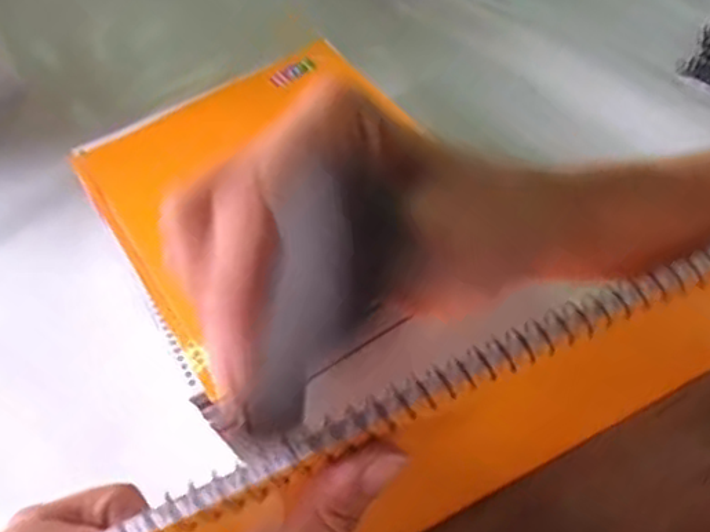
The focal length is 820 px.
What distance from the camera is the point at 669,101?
574 mm

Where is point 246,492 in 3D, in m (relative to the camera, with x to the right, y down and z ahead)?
(-0.026, 0.060, 0.230)

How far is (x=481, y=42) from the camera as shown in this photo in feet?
2.14

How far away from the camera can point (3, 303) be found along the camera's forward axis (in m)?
0.60

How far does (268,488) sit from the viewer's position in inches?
9.08

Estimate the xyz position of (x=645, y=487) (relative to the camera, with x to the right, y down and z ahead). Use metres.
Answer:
(0.122, 0.092, 0.327)

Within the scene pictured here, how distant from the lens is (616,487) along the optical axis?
324 millimetres

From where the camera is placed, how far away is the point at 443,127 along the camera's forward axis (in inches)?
24.83

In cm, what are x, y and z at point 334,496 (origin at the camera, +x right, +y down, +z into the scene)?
(-0.3, 6.2, 22.9)

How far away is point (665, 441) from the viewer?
0.32 metres

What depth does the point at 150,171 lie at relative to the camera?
579 millimetres

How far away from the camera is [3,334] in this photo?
0.58 meters
